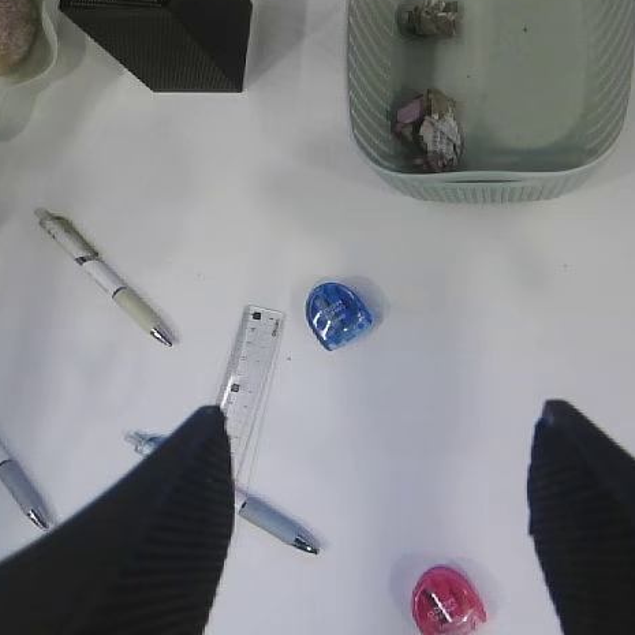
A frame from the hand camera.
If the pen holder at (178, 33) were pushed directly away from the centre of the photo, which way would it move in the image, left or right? left
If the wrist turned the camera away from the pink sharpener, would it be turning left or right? left
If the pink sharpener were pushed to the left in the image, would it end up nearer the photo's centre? yes
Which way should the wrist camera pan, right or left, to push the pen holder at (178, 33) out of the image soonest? right
